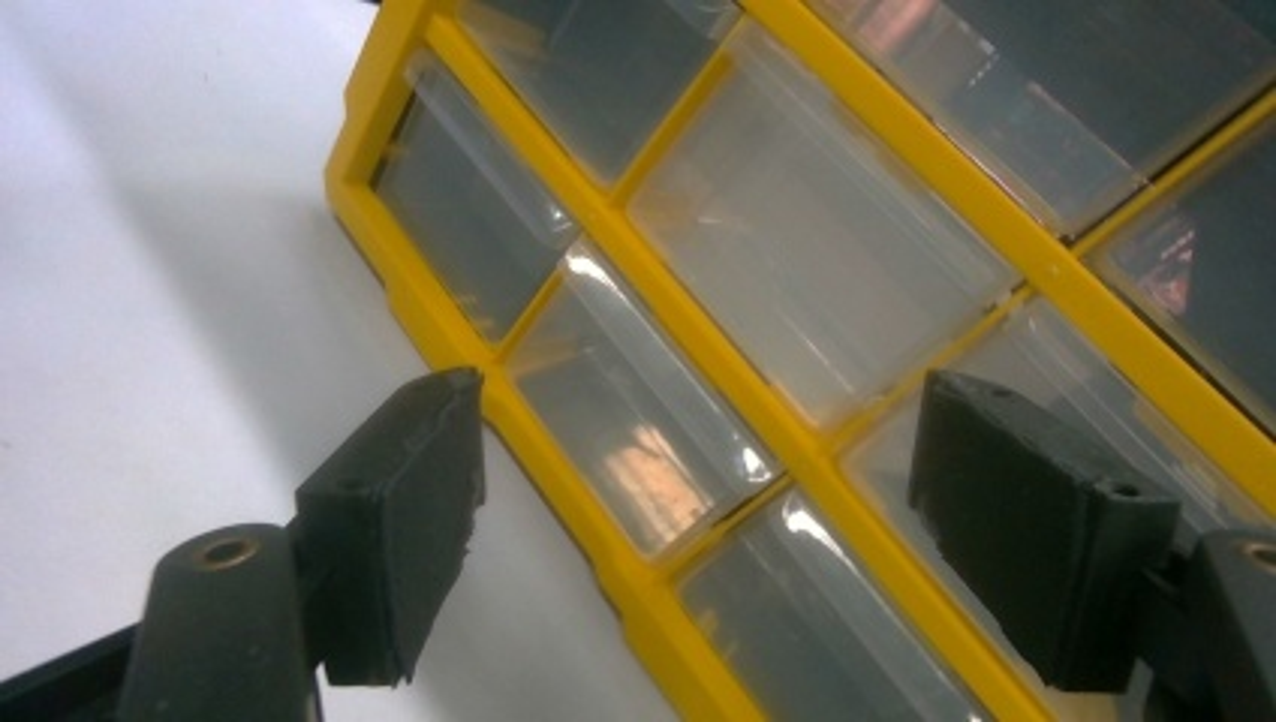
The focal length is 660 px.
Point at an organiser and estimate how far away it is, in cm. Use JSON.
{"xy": [832, 263], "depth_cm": 21.7}
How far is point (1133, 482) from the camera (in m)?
0.068
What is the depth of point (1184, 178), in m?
0.169
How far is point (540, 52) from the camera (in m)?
0.263
